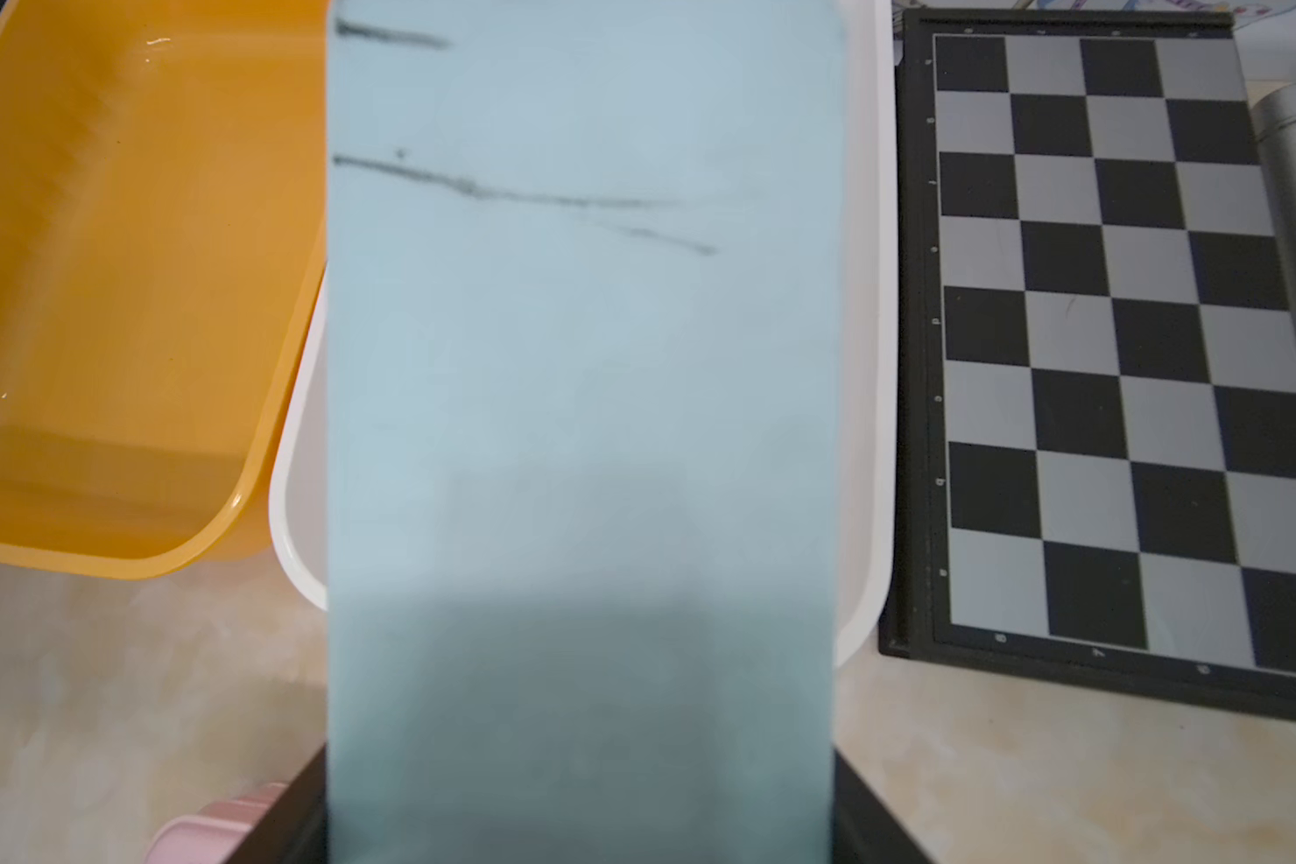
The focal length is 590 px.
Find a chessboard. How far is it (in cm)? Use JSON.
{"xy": [1119, 544], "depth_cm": 24.1}
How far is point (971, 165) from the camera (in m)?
0.296
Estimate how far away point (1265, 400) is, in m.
0.249
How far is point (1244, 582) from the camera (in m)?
0.232
